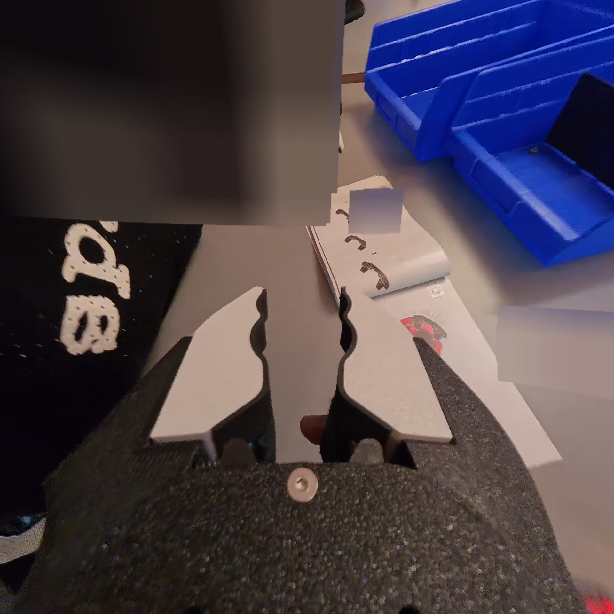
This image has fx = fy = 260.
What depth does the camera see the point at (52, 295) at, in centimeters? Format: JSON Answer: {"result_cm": 19.5}
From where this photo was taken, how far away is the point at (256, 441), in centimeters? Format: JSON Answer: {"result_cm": 23.2}
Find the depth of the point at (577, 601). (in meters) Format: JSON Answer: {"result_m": 0.041}
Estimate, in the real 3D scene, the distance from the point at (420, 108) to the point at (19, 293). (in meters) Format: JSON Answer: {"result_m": 0.571}
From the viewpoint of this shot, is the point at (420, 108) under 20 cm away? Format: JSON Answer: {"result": false}
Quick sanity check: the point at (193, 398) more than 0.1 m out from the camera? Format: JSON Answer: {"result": false}
